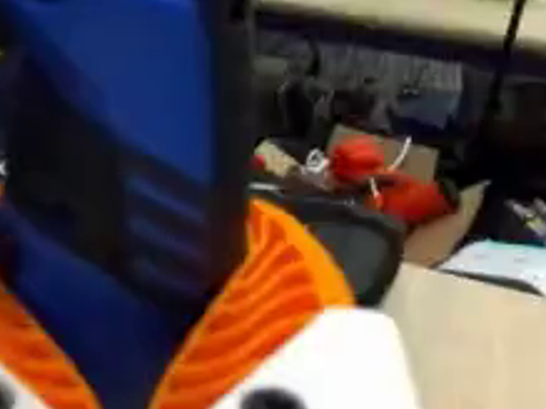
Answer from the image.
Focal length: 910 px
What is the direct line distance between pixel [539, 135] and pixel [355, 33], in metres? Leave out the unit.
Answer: 0.78
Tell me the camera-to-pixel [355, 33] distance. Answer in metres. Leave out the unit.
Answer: 2.09
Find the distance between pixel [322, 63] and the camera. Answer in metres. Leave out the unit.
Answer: 3.39
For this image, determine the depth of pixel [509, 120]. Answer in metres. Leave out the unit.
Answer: 2.66
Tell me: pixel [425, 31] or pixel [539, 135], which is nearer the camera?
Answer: pixel [425, 31]
